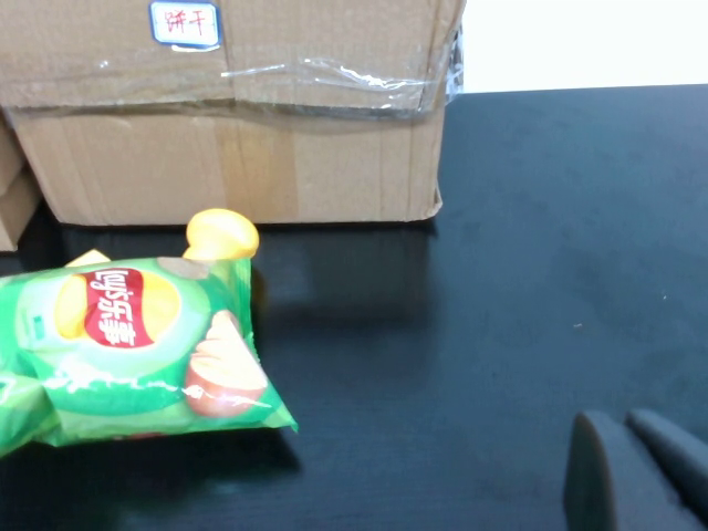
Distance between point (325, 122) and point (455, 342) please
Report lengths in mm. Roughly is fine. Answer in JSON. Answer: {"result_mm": 162}
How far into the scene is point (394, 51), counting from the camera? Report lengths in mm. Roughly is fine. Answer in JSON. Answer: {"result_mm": 392}
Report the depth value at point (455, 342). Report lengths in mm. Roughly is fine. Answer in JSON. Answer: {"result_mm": 414}
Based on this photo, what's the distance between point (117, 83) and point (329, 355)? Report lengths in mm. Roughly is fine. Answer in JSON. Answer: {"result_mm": 210}
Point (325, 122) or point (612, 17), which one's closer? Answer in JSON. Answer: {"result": "point (325, 122)"}
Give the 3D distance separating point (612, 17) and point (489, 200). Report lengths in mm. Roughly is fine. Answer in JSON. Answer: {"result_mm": 296}
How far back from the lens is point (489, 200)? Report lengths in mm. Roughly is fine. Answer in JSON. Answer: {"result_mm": 519}
